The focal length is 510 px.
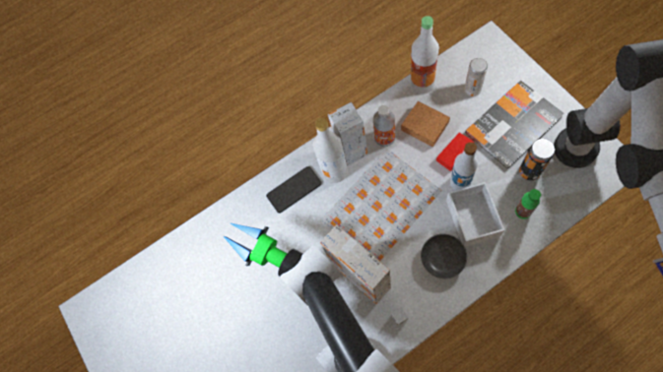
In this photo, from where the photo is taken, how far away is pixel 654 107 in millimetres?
1002

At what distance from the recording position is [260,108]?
8.408ft

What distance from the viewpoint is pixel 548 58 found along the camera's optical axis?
2.476 meters

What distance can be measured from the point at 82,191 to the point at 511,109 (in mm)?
2003

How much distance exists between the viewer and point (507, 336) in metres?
2.032

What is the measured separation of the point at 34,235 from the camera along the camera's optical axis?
245.1cm

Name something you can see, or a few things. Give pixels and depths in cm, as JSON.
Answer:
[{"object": "block", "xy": [452, 151], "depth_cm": 148.6}, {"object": "can", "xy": [475, 77], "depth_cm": 147.6}, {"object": "bottle", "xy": [424, 59], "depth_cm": 143.2}, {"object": "bowl", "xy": [443, 256], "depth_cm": 140.0}]

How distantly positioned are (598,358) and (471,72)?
1.283 m

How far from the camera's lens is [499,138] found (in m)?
1.491

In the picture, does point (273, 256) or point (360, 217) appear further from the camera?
point (360, 217)

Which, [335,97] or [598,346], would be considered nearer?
[598,346]

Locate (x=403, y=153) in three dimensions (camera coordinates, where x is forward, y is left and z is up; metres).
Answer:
(1.533, -0.216, 0.099)

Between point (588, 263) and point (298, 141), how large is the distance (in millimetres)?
1388

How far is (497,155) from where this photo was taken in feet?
4.831

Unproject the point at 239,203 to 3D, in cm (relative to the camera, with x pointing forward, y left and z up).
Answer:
(153.7, 27.0, -5.1)

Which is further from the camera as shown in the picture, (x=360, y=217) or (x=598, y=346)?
(x=598, y=346)

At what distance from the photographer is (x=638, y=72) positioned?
3.238 ft

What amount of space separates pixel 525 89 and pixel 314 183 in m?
0.703
